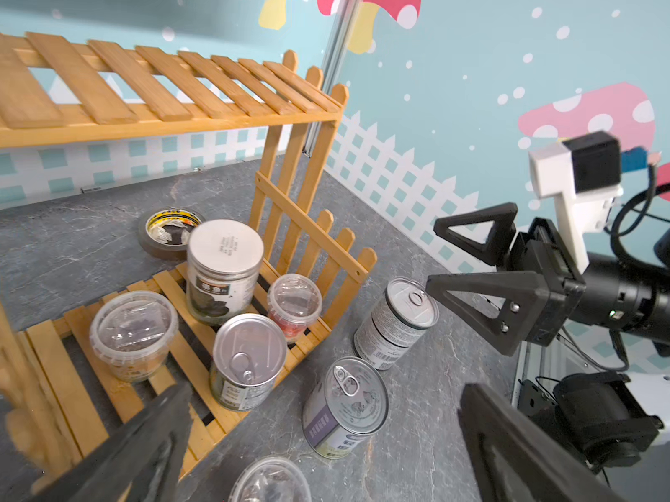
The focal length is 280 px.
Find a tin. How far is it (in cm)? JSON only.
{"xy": [344, 412], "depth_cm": 28.1}
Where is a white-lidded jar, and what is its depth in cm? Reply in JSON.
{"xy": [135, 325], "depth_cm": 26.8}
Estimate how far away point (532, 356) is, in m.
0.55
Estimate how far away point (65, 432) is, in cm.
24.6
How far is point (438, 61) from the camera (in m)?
0.61
